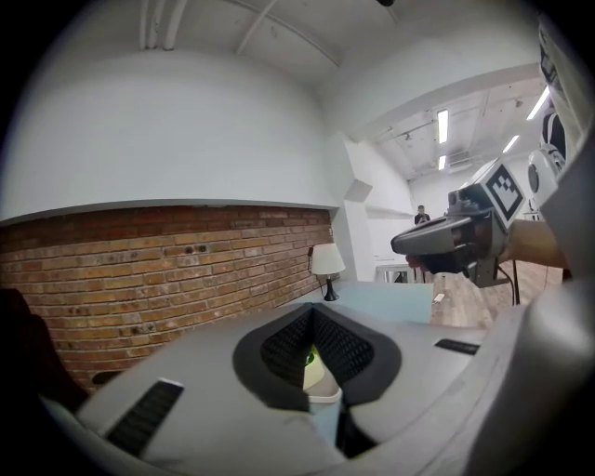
Could you figure out which of the spot at (394, 178) and the spot at (350, 163) is farther away?
the spot at (394, 178)
Which is farther away in this picture, the spot at (369, 186) or the spot at (202, 160)?
the spot at (369, 186)
the camera and the spot at (216, 241) more than 90 centimetres apart? (yes/no)
no
I want to know how far the spot at (298, 191) is from the camera. Measure in centimeters.
93.3 centimetres
If I'm looking through this camera, how far away is the spot at (342, 234)? Measure in centimeters.
121.7 centimetres
How far is it from the spot at (216, 241) over to the spot at (298, 191)? Measure in centimeters.
60.3 centimetres
